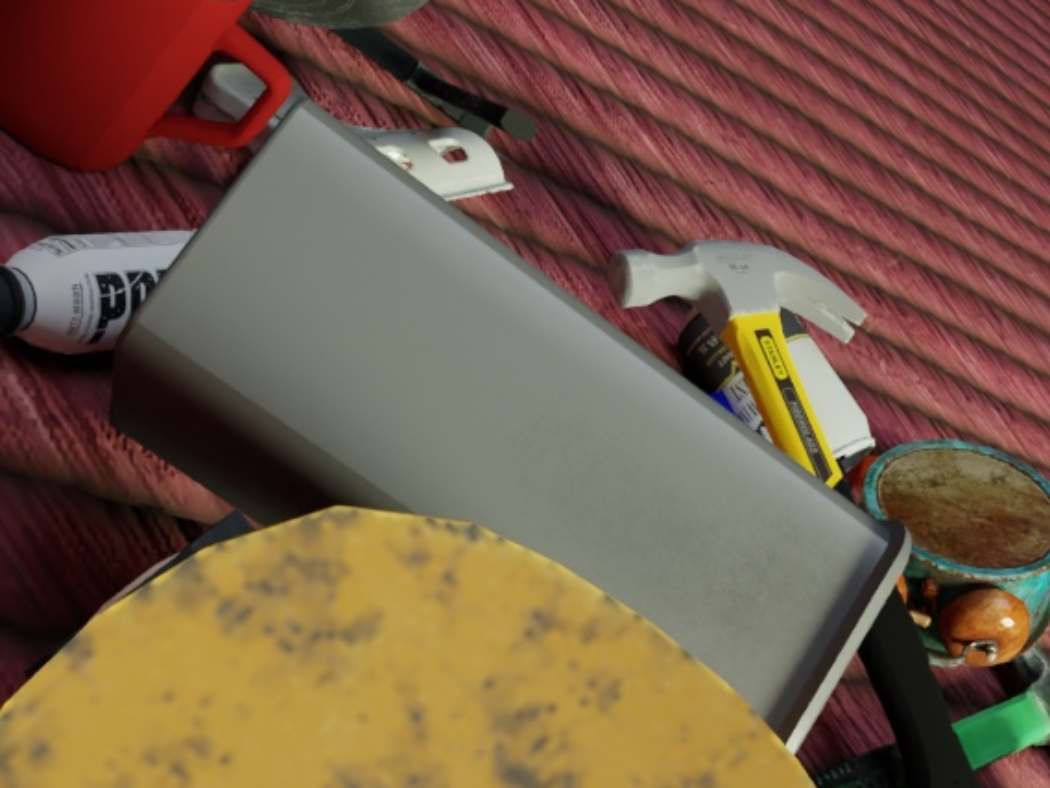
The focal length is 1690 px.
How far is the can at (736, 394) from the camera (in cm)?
92.3
